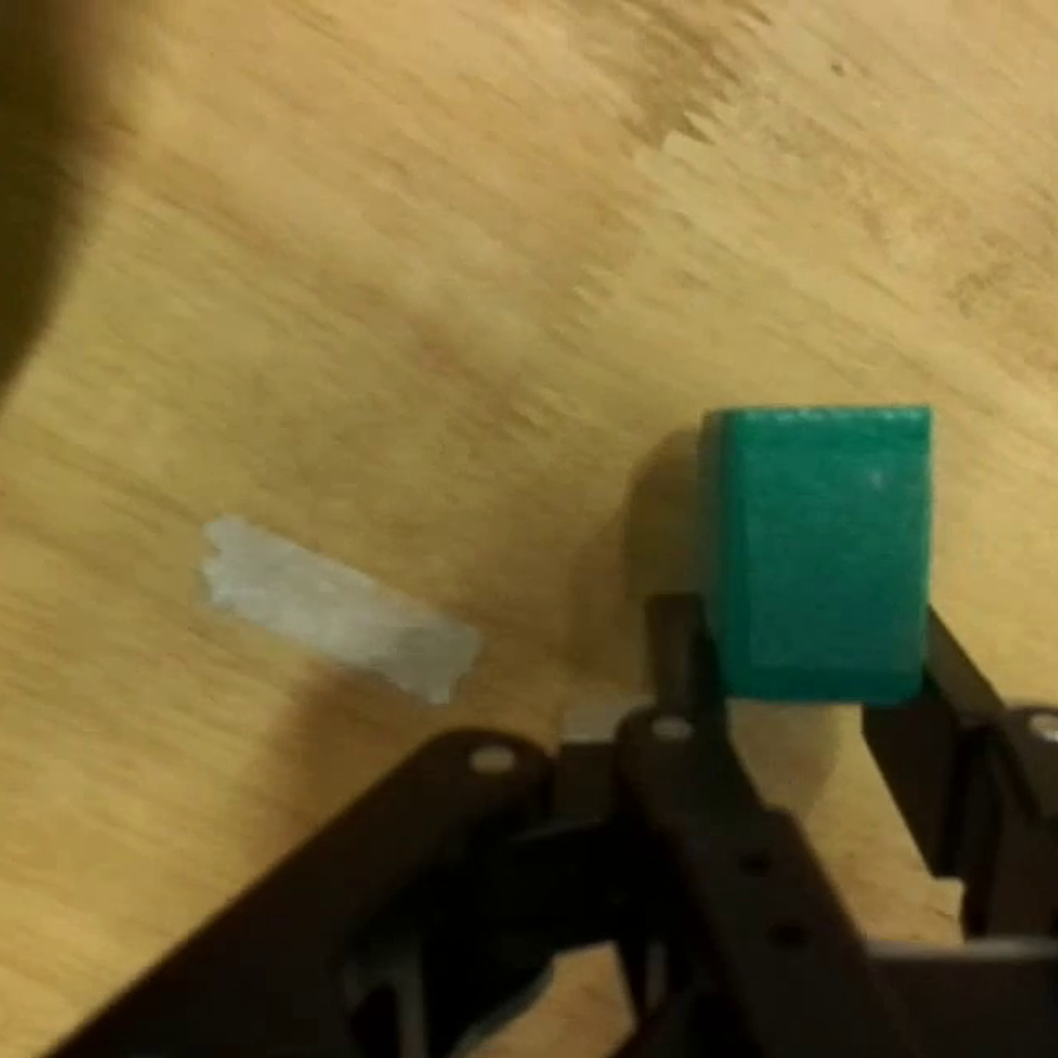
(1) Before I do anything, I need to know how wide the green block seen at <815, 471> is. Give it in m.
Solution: About 0.026 meters
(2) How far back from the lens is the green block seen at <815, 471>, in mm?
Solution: About 136 millimeters
